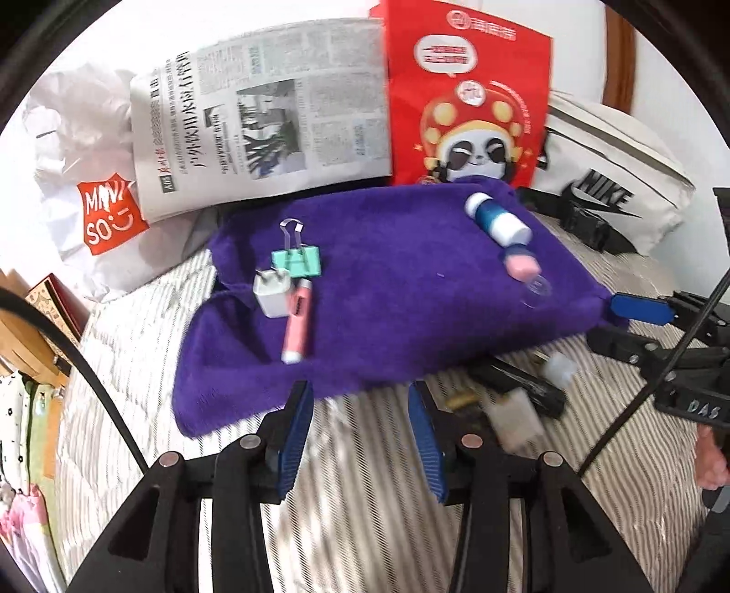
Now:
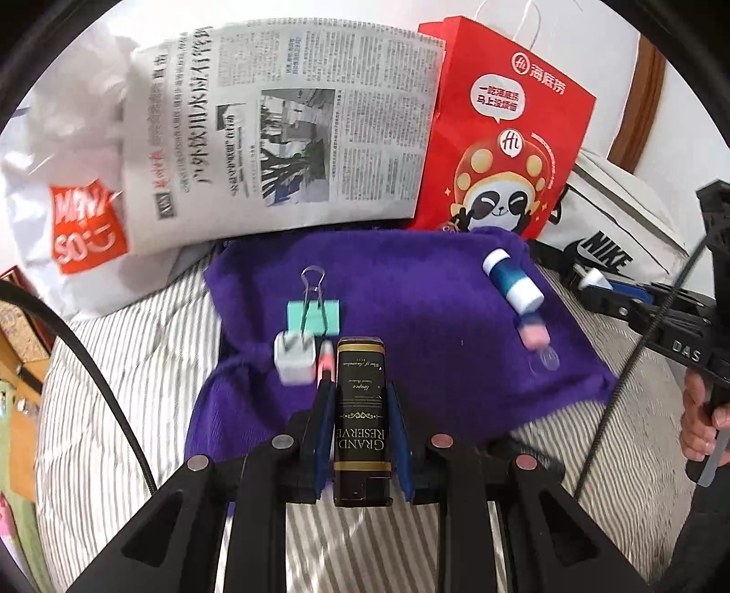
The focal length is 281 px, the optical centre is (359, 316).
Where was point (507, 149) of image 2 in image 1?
[468, 100]
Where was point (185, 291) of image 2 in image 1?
[197, 262]
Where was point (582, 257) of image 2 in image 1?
[579, 198]
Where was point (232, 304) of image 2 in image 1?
[226, 258]
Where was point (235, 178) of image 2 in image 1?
[224, 161]
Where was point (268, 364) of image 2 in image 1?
[253, 299]
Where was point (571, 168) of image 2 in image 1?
[546, 110]
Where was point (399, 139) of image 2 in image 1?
[360, 108]
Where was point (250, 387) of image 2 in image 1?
[236, 317]
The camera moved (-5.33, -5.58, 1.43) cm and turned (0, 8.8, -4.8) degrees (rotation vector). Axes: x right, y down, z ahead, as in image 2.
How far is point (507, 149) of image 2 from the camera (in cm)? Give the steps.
In image 1: (468, 100)
Lens distortion: too large to triangulate
Depth ~ 23.7 cm
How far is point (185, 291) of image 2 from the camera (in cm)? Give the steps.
In image 1: (197, 262)
Lens distortion: too large to triangulate
Depth ~ 24.5 cm
